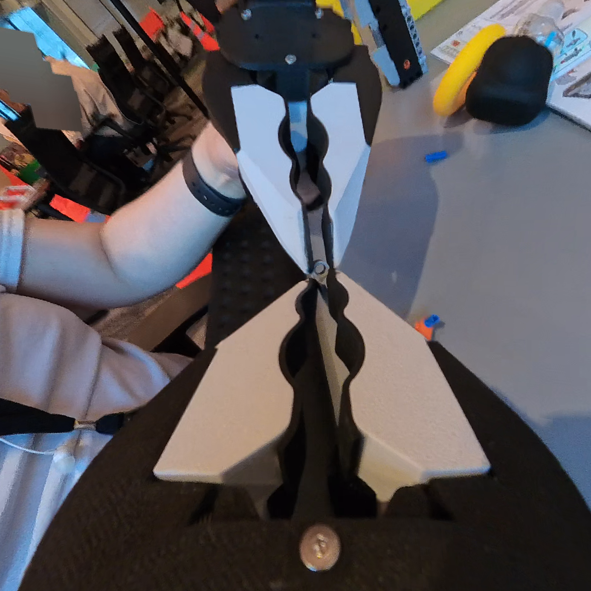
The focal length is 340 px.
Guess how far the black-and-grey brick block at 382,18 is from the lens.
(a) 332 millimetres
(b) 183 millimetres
a
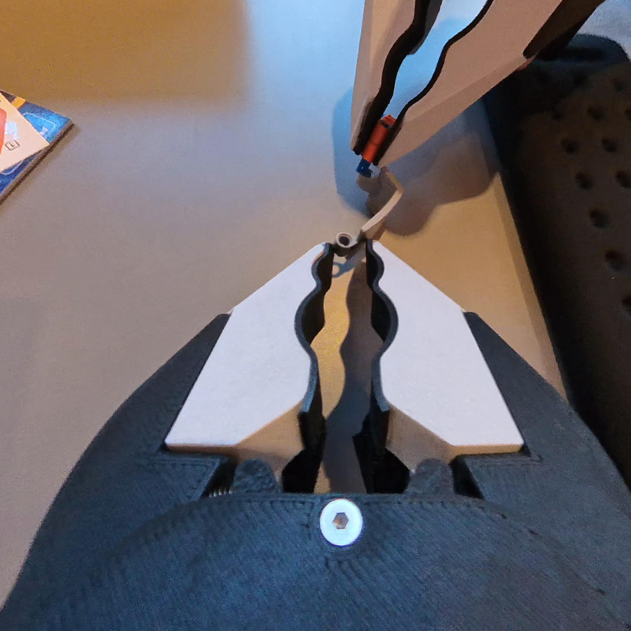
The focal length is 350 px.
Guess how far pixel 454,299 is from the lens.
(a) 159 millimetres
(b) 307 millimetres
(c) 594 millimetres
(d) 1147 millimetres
a
